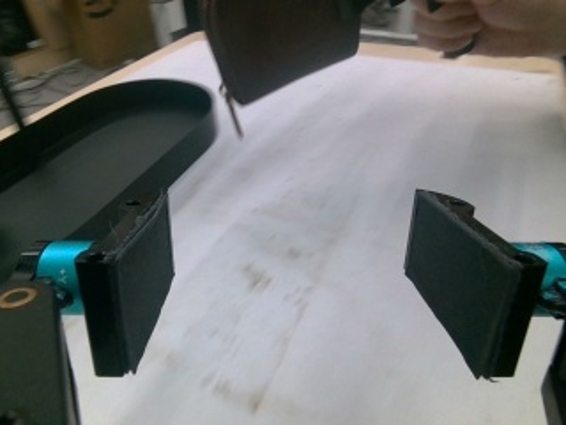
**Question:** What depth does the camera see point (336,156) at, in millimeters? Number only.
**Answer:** 340

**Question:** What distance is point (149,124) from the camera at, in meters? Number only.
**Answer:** 0.399

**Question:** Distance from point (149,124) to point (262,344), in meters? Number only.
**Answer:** 0.287

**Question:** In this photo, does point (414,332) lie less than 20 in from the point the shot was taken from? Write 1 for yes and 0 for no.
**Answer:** 1

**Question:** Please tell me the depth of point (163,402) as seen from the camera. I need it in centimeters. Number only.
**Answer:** 17.8

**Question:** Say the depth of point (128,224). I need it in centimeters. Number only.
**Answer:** 8.6

